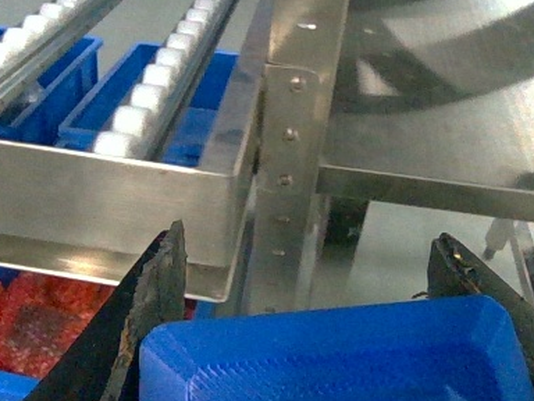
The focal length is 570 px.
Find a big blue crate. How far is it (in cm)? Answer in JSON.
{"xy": [32, 124], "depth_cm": 108.4}
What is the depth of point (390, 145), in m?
0.531
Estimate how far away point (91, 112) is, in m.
1.108
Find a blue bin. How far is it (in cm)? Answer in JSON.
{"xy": [419, 376], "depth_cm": 6.1}
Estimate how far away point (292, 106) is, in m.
0.422
